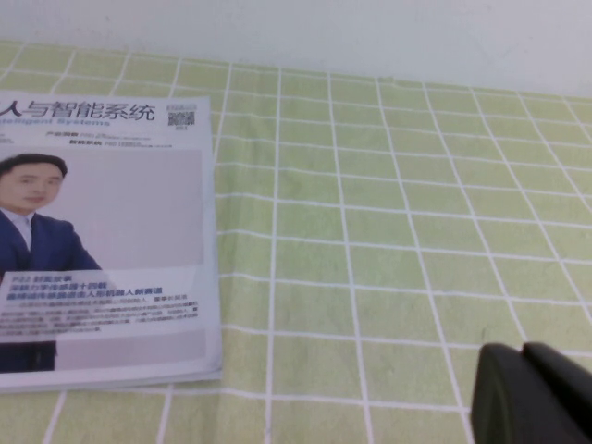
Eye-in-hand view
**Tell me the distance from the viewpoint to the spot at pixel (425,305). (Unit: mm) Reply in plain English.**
The camera is 331 mm from the spot at pixel (425,305).

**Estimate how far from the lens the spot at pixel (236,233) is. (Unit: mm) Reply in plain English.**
The camera is 360 mm from the spot at pixel (236,233).

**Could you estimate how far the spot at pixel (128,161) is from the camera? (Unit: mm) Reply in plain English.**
I'd estimate 407 mm.

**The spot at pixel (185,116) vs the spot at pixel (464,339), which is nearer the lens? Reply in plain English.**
The spot at pixel (464,339), I think.

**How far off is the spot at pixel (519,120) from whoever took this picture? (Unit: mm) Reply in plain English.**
Approximately 526 mm.

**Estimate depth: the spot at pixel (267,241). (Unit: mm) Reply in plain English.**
358 mm from the camera.

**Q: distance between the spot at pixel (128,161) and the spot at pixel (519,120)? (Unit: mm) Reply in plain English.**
The distance is about 354 mm.

